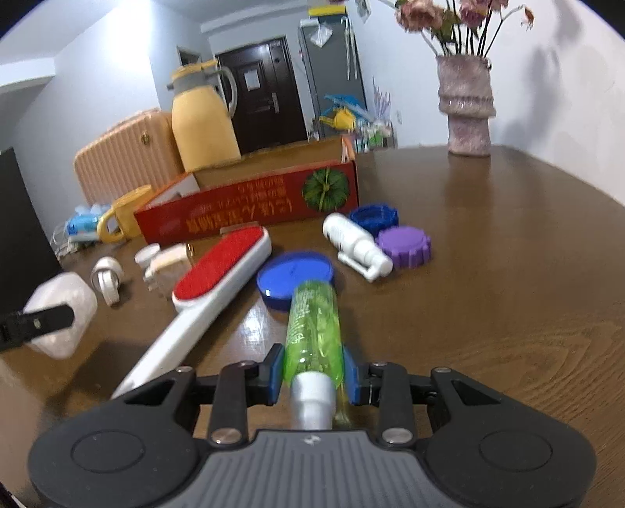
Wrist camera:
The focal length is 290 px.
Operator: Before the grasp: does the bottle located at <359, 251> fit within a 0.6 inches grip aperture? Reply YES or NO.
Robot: NO
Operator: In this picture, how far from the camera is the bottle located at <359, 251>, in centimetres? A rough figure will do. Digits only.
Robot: 25
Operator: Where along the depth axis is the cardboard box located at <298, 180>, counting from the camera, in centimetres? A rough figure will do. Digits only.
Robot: 33
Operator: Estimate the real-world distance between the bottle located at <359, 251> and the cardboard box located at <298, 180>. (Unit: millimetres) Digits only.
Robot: 140
